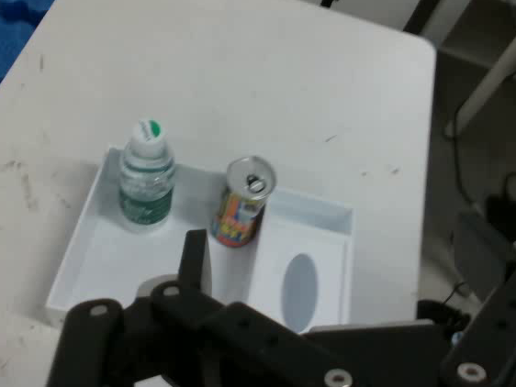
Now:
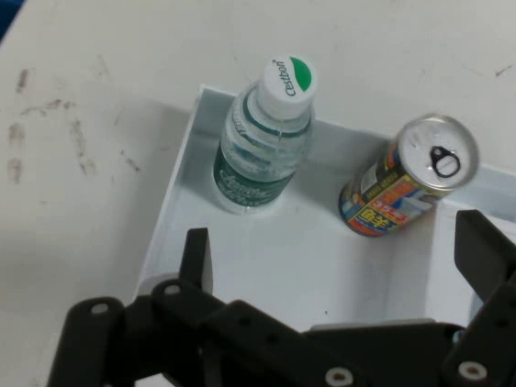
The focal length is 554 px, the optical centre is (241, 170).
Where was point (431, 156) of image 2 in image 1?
[247, 180]
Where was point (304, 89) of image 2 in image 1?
[156, 136]
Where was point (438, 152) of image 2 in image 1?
[251, 178]
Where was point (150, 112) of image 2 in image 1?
[78, 168]
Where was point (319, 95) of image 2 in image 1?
[200, 155]
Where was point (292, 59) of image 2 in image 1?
[150, 121]
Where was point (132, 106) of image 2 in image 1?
[66, 165]
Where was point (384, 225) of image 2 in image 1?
[236, 235]
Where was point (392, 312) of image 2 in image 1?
[243, 294]
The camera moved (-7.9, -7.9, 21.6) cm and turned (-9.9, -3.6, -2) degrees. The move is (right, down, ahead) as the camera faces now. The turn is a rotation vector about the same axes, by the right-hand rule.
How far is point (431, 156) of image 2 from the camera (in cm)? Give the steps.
In image 1: (247, 180)
Lens distortion: small
With the camera's turn undone = (247, 180) rotated by (9.9, 3.6, 2) degrees = (284, 84)
Disparity in x = 284 - 431 = -147 px
Pixels from centre = 284 - 241 = 43 px
Depth = (focal length × move right - pixels from centre × move ahead) / disparity = (554 × (-7.9) - 43 × 21.6) / (-147) = (-4376.6 - 928.8) / (-147) = -5305.4 / (-147) = 36.1 cm
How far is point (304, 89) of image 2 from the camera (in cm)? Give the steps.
In image 1: (156, 136)
Lens distortion: small
With the camera's turn undone = (156, 136) rotated by (9.9, 3.6, 2) degrees = (193, 36)
Disparity in x = 193 - 304 = -111 px
Pixels from centre = 193 - 241 = -48 px
Depth = (focal length × move right - pixels from centre × move ahead) / disparity = (554 × (-7.9) - (-48) × 21.6) / (-111) = (-4376.6 - (-1036.8)) / (-111) = -3339.8 / (-111) = 30.1 cm
